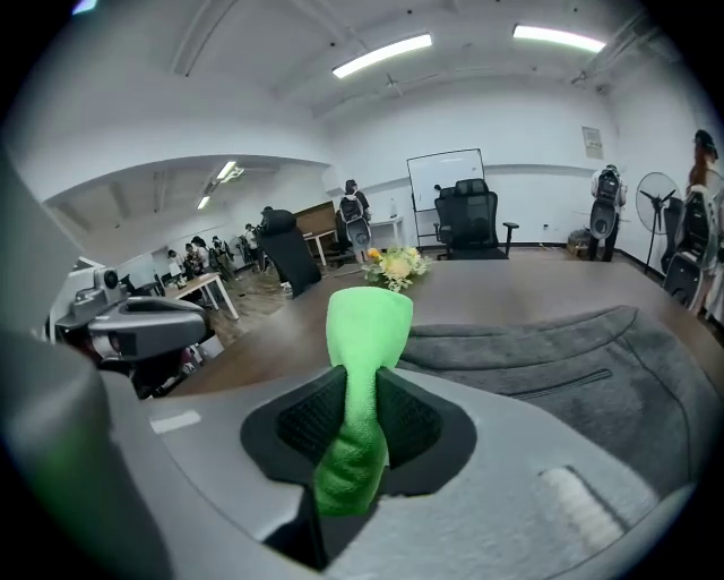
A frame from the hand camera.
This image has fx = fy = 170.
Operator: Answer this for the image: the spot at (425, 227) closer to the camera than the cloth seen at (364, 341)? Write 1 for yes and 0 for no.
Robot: 0
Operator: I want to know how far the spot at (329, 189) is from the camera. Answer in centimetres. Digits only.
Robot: 334.5
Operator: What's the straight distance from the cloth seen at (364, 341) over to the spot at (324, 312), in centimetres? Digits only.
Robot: 33.9
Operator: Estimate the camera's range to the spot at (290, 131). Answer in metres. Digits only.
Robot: 2.125
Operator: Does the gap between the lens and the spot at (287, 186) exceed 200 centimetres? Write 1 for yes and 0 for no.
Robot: 1
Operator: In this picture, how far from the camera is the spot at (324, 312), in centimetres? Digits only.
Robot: 42.8
